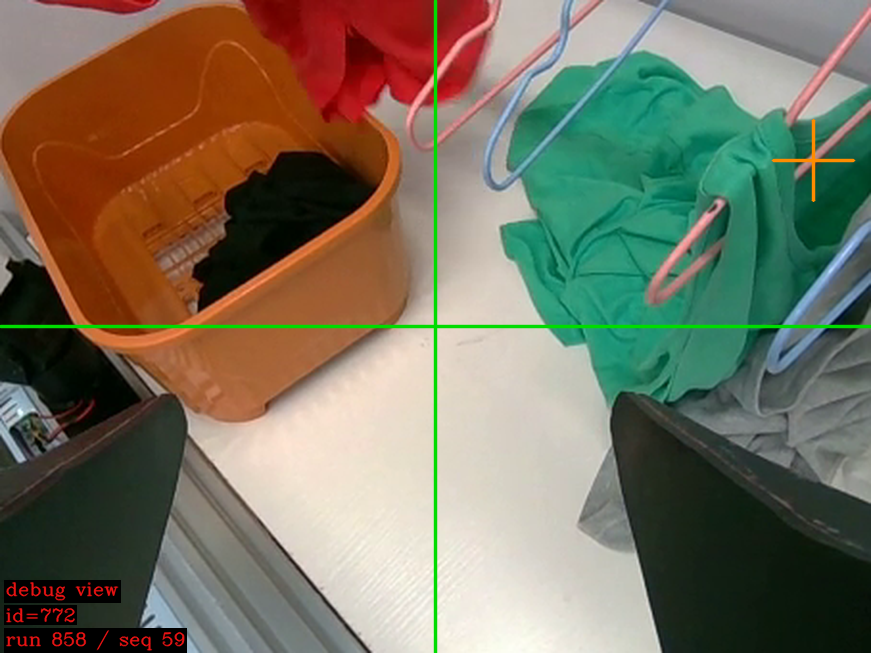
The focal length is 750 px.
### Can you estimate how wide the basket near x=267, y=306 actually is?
27.4 cm.

